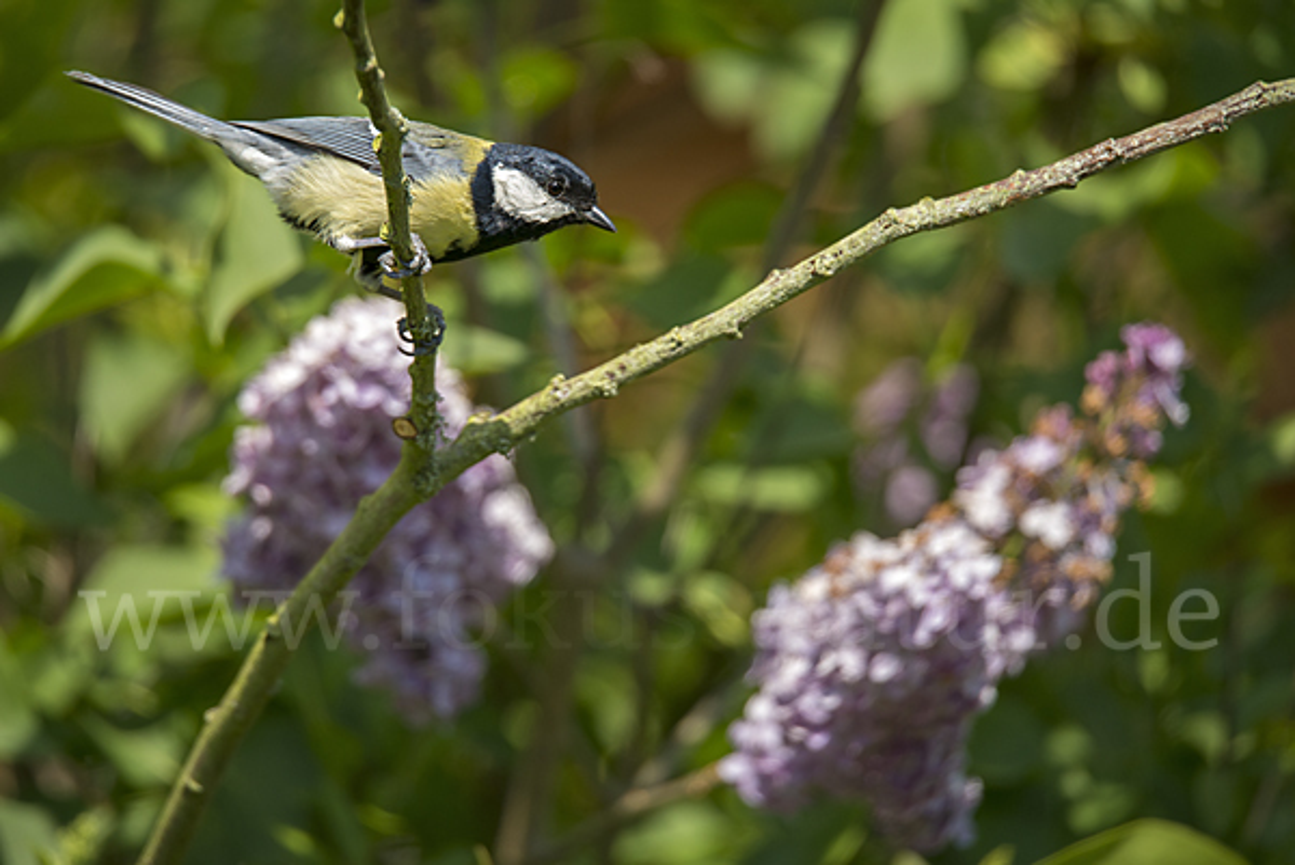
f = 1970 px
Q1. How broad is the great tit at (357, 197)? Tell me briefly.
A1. About 43 mm, judging by the image.

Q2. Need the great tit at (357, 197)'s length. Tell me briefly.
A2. About 141 mm.

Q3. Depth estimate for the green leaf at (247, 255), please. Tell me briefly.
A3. The green leaf at (247, 255) sits about 569 mm away.

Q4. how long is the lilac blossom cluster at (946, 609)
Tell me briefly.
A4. It's 170 mm long.

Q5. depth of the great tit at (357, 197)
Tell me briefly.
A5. It's roughly 494 mm from the lens.

